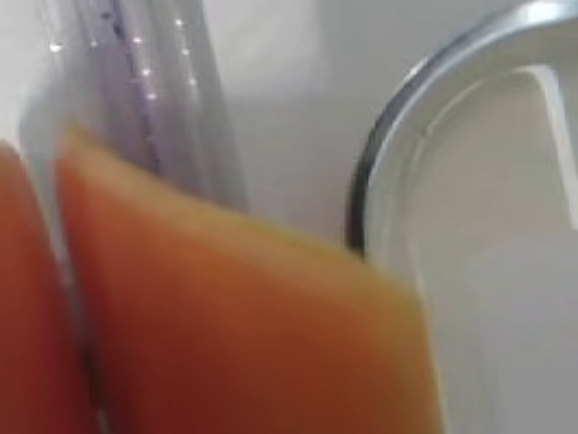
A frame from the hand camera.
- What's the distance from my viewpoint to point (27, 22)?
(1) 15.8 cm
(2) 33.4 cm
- 1
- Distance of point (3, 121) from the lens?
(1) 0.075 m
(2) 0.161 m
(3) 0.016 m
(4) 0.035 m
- 2
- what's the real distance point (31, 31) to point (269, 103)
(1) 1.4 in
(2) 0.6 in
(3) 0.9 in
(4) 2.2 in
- 1
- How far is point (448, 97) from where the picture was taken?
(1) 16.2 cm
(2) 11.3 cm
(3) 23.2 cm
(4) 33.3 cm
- 1
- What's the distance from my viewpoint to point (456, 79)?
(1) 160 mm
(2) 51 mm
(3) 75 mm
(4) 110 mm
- 1
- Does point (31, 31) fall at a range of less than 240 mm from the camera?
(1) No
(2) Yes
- 2
